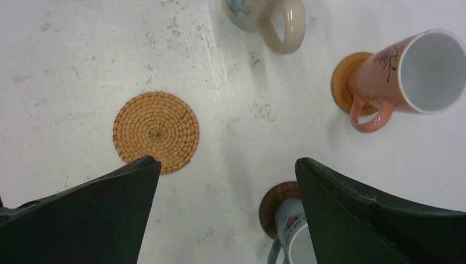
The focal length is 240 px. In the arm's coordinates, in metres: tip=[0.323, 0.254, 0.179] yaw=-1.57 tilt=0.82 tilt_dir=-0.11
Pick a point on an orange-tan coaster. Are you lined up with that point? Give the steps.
Orange-tan coaster: pixel (156, 126)
Where the gripper would land if lowered straight down: (212, 137)
Offset right in the image: about -0.072 m
Offset up in the image: about 0.015 m
Image right, in the arm's axes = (cos(yaw), sin(yaw)) = (cos(-1.57), sin(-1.57)) = (0.001, -1.000)
Image up, in the arm's axes = (-sin(yaw), cos(yaw)) = (1.000, 0.001)
Move = offset right * image right + offset up * image up = -0.072 * (0.001, -1.000) + 0.015 * (1.000, 0.001) = (0.015, 0.072) m
New position = tip + move = (0.323, 0.254) + (0.015, 0.072) = (0.338, 0.326) m
Distance to move = sqrt(0.015^2 + 0.072^2) = 0.074 m
Lined up (within 0.02 m)? 0.074 >= 0.02, so no
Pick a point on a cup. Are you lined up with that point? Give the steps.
Cup: pixel (410, 78)
Where the gripper would land if lowered straight down: (212, 137)
Offset right in the image: about 0.216 m
Offset up in the image: about 0.072 m
Image right, in the arm's axes = (cos(yaw), sin(yaw)) = (cos(-1.57), sin(-1.57)) = (0.001, -1.000)
Image up, in the arm's axes = (-sin(yaw), cos(yaw)) = (1.000, 0.001)
Move = offset right * image right + offset up * image up = 0.216 * (0.001, -1.000) + 0.072 * (1.000, 0.001) = (0.072, -0.216) m
New position = tip + move = (0.323, 0.254) + (0.072, -0.216) = (0.395, 0.038) m
Distance to move = sqrt(0.072^2 + (-0.216)^2) = 0.228 m
Lined up (within 0.02 m)? 0.228 >= 0.02, so no
